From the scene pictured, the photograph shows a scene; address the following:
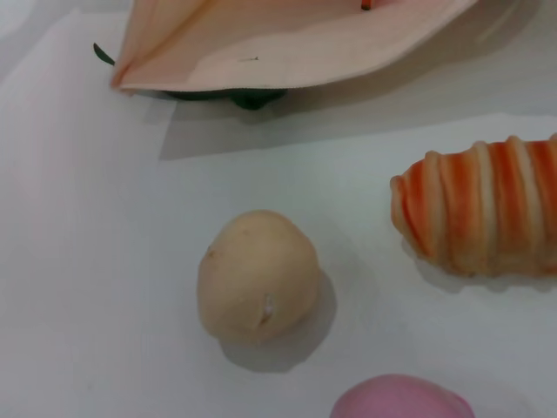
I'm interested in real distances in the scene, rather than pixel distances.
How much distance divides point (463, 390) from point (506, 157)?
0.099 metres

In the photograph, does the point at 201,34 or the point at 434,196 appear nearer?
the point at 434,196

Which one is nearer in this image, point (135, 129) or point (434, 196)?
point (434, 196)

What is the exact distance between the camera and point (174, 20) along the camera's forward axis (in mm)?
356

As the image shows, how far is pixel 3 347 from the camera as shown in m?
0.299

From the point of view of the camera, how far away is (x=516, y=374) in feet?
0.690

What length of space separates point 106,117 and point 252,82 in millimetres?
138

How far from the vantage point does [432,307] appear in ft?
0.778

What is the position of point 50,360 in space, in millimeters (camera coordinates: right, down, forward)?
(-125, 80, 283)

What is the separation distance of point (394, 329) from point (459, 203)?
6.3 cm

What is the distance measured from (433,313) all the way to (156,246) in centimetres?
16.2

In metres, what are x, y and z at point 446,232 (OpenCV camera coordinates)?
(0.068, 0.009, 0.224)

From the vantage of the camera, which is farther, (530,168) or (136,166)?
(136,166)

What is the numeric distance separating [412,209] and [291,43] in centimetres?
17.0

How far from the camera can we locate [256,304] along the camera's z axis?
0.733ft

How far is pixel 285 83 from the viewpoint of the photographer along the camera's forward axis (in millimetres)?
327

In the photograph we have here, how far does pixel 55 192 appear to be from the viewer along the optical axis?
0.370 meters

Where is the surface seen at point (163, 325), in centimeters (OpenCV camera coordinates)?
(-6.3, 6.0, 27.5)

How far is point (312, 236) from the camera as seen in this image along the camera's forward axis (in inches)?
11.03

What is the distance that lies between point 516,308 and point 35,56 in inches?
18.67

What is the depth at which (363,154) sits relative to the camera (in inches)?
11.98
